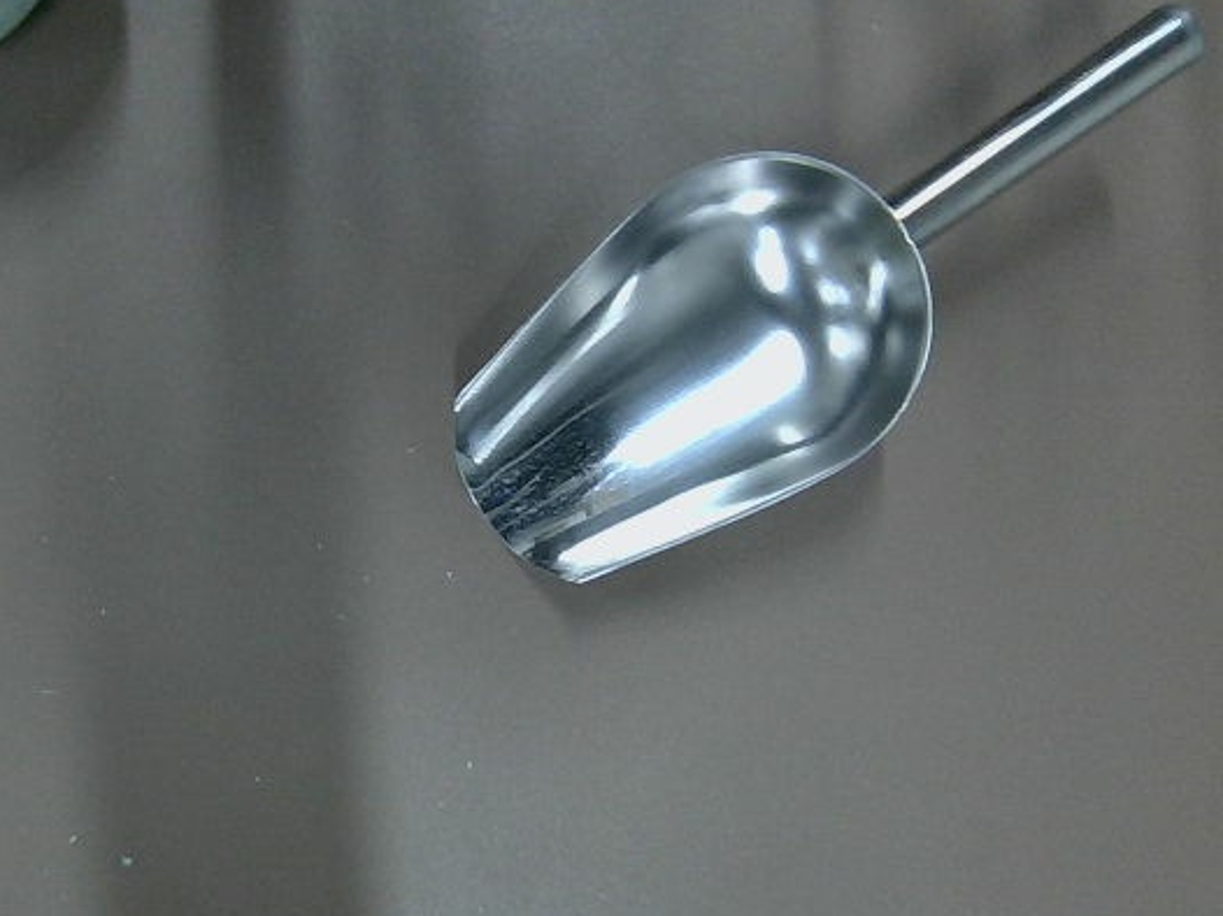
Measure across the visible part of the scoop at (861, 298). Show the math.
Physical span ≈ 8.1 cm
Edge pixels: (753, 154), (920, 377)
Span in pixels = √((920 - 753)² + (377 - 154)²) = 279 px
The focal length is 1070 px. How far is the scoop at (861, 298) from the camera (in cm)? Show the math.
Depth = focal length · physical span / span in pixels = 1070 · 8.1 / 279 = 31.1 cm
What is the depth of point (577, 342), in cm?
33.0
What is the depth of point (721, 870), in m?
0.354
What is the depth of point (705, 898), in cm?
35.4
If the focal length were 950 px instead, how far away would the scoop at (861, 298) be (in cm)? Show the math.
Depth = focal length · physical span / span in pixels = 950 · 8.1 / 279 = 27.6 cm
